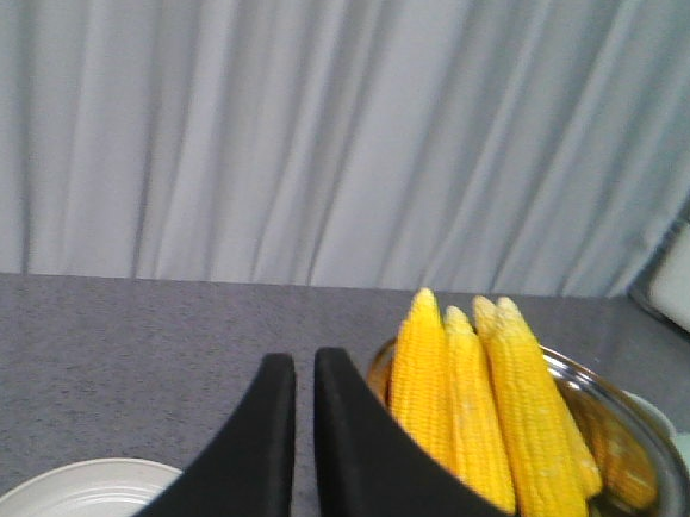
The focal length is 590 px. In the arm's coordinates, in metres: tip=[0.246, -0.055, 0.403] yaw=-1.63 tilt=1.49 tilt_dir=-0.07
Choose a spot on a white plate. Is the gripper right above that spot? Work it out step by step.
White plate: pixel (69, 505)
Where the gripper would land: below the image
Error right in the image ≈ -0.103 m
Error up in the image ≈ 0.214 m
Image right, in the arm's axes = (cos(yaw), sin(yaw)) = (cos(-1.63), sin(-1.63)) = (-0.059, -0.998)
Image up, in the arm's axes = (-sin(yaw), cos(yaw)) = (0.998, -0.059)
Move = error right × image right + error up × image up = -0.103 × (-0.059, -0.998) + 0.214 × (0.998, -0.059) = (0.220, 0.090) m
New position = tip + move = (0.246, -0.055) + (0.220, 0.090) = (0.466, 0.035) m
Length of the move = √(0.220² + 0.090²) = 0.238 m
Lined up (within 0.02 m)? 0.238 ≥ 0.02, so no
